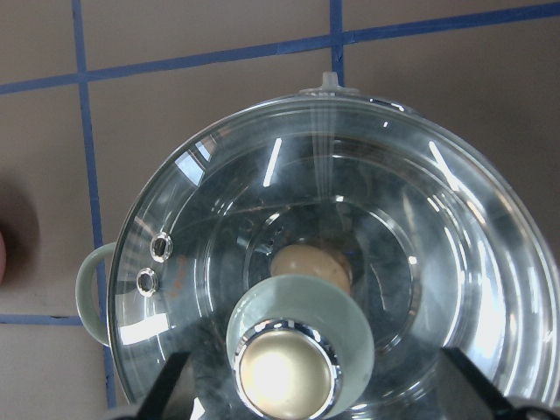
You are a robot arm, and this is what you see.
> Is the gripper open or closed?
It's open.
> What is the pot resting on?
The pot is on a brown tiled surface with blue lines between the tiles.
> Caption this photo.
A gripper reaches toward the knob of a clear pot lid on a tiled surface.
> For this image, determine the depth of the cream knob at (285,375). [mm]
Roughly 154 mm from the viewpoint.
